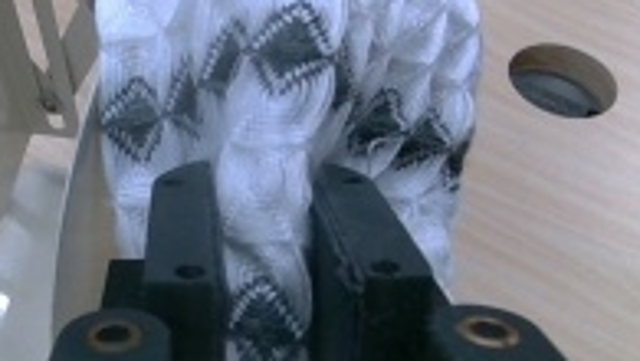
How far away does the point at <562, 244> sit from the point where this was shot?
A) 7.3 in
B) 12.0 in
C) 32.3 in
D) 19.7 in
B) 12.0 in
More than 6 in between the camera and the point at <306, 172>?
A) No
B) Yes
A) No
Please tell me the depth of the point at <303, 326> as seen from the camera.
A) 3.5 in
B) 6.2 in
A) 3.5 in
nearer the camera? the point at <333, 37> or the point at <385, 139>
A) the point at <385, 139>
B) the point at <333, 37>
B) the point at <333, 37>
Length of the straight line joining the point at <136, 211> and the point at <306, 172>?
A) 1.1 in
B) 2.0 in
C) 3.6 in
A) 1.1 in
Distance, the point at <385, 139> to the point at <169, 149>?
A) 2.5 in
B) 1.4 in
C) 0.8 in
B) 1.4 in
